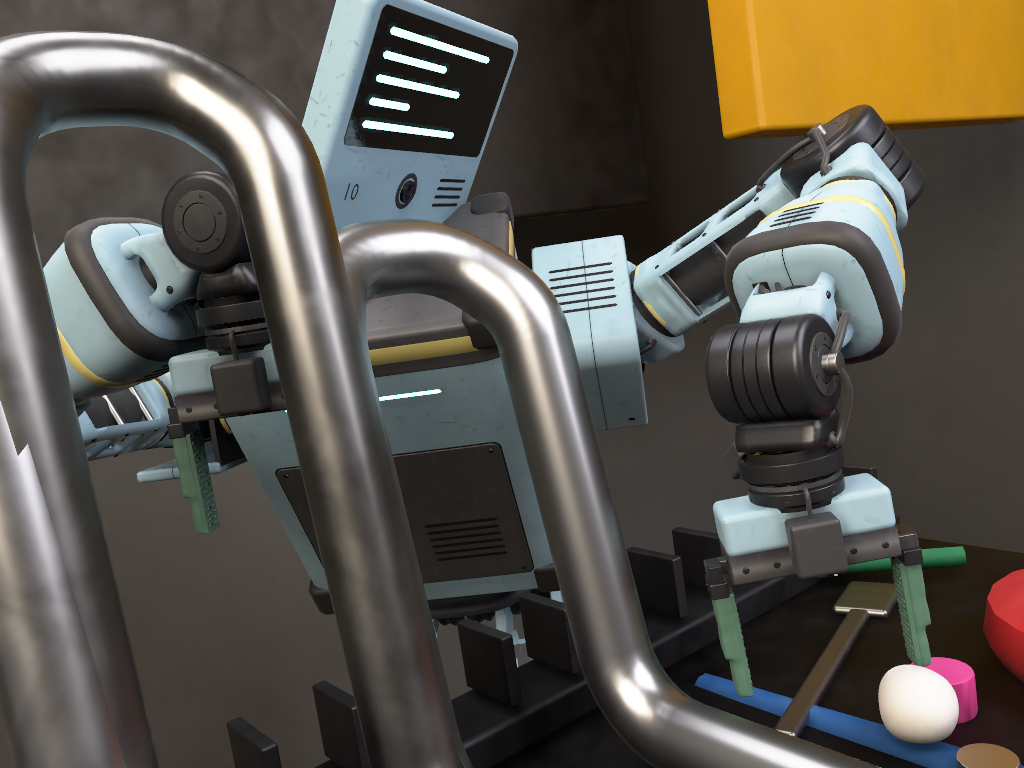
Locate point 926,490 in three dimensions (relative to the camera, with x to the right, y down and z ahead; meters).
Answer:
(1.200, 0.308, 2.710)

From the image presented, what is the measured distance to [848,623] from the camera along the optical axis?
2.703 ft

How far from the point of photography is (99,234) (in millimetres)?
652

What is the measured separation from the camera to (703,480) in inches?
99.41

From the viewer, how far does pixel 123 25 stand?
1.314 meters

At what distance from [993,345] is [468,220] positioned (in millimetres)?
1936

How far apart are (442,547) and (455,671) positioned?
3.162ft

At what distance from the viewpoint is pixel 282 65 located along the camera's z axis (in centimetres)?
146.2

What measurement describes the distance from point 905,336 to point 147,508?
2.071 meters

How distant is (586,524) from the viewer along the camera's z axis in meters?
0.632

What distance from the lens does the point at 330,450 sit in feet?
1.706

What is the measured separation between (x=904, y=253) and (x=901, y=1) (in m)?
1.114

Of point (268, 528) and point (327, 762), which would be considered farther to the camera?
point (268, 528)

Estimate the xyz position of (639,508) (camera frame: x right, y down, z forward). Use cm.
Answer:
(32.3, 31.6, 237.3)

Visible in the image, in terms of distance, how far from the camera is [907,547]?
2.051 feet

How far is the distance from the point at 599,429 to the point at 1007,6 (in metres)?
1.472

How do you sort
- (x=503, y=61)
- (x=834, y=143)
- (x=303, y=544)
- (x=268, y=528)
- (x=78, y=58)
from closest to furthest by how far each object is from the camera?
1. (x=78, y=58)
2. (x=834, y=143)
3. (x=503, y=61)
4. (x=303, y=544)
5. (x=268, y=528)

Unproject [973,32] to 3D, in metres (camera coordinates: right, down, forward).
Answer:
(0.885, -0.674, 1.796)

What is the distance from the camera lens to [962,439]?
259.6 centimetres

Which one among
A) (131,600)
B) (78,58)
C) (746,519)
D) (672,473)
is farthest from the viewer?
(672,473)

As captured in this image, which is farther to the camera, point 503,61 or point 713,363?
point 503,61

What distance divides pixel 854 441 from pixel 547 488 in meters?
2.449

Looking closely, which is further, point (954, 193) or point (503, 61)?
point (954, 193)
